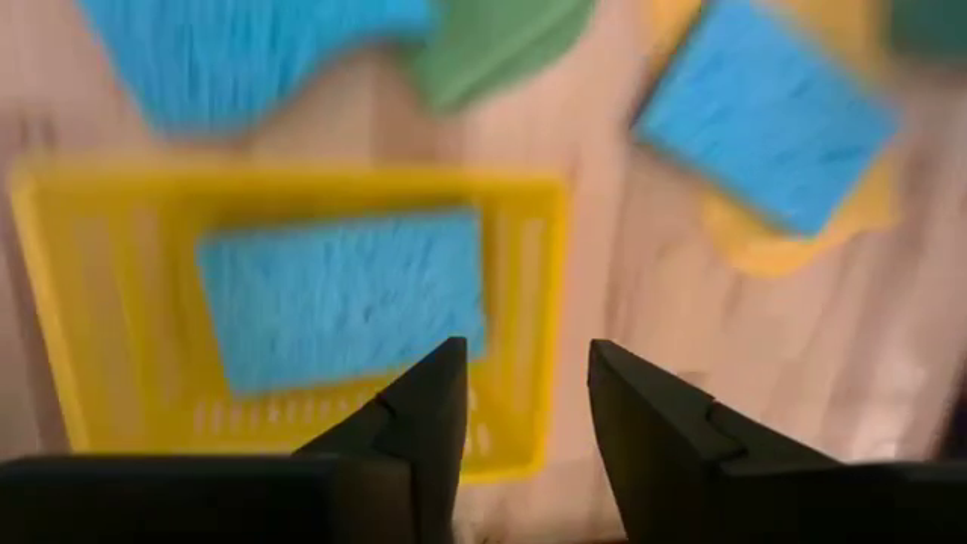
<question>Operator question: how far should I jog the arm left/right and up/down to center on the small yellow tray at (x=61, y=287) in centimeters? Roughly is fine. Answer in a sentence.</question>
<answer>The move is 13 centimeters left and 0 centimeters up.</answer>
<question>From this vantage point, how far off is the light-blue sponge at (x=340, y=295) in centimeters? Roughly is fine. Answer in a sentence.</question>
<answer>It's roughly 18 centimeters from the lens.</answer>
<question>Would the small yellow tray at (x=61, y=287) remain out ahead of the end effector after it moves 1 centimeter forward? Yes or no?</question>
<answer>yes</answer>
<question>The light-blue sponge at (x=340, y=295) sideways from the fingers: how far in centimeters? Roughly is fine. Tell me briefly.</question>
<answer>6 centimeters left, roughly.</answer>
